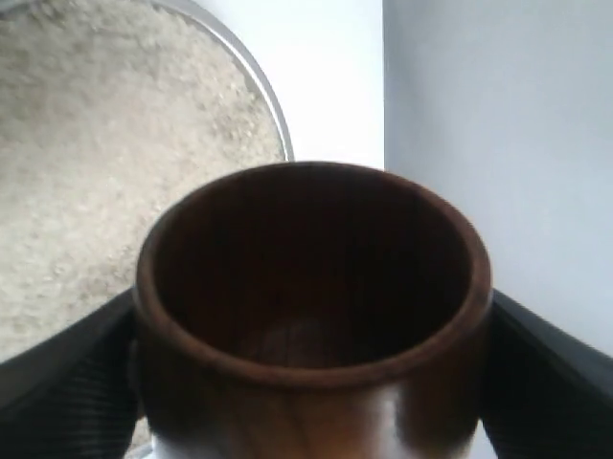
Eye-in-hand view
The range offset of the spot at pixel (232,140) beyond the spot at pixel (335,431) is 197 millimetres.
The range from the camera to the spot at pixel (115,241) is 198 millimetres.
The spot at pixel (230,133) lies at roughly 265 millimetres from the camera.
Measured point to point, the spot at pixel (230,133) and the spot at pixel (335,431) are 215 millimetres apart.
The distance from the camera to the spot at pixel (87,364) is 81 millimetres.
